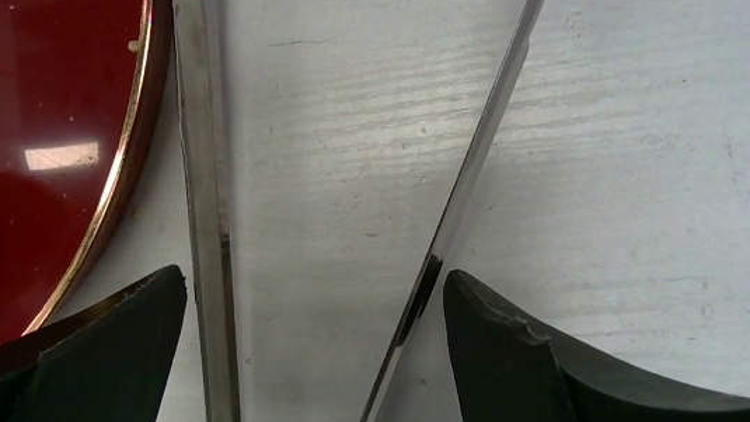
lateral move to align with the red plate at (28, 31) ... 9.1 centimetres to the left
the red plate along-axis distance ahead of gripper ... 7.3 centimetres
